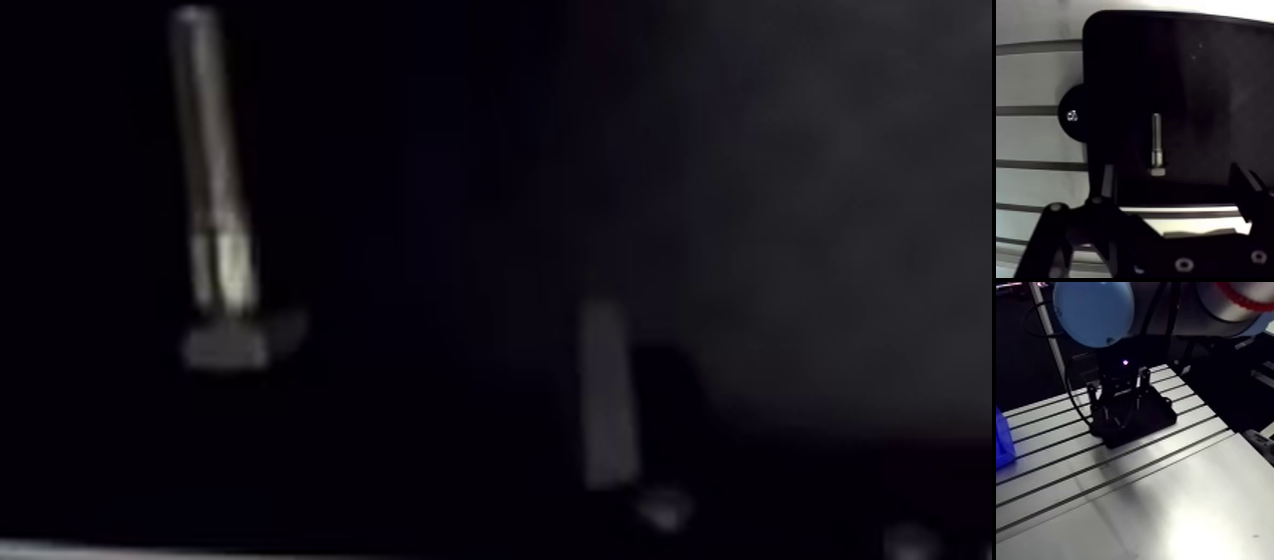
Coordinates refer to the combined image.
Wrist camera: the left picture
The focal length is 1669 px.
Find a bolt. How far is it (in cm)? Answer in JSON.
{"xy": [219, 201], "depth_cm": 20.8}
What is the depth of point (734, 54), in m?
0.207
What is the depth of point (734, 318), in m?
0.223
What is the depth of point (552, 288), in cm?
22.1
